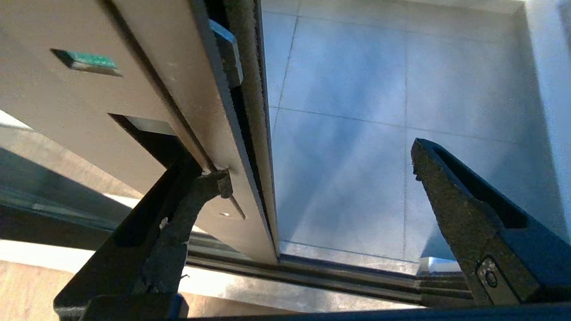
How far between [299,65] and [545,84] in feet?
3.909

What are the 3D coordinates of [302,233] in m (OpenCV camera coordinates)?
(0.057, 0.301, 1.200)

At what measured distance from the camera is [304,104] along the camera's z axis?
1398 millimetres

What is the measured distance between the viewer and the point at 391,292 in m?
1.079

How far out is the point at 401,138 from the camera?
52.78 inches

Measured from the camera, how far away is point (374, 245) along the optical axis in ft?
3.879

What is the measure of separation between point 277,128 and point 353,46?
24.40 inches

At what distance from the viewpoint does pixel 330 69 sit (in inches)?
57.71

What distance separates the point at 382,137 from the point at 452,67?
560 millimetres

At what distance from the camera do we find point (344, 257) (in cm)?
116.9

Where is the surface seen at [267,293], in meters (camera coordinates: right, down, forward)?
(-0.085, 0.519, 1.127)

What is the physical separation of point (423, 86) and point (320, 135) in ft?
1.924

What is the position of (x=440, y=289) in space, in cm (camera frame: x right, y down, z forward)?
(52.3, 44.5, 98.9)

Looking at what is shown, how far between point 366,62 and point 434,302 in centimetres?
111.5

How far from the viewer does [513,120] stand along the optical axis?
4.495 ft

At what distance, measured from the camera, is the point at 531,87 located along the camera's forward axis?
142.4cm

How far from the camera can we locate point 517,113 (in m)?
1.380

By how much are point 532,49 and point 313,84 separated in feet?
3.801

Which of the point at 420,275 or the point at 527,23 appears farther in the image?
the point at 527,23
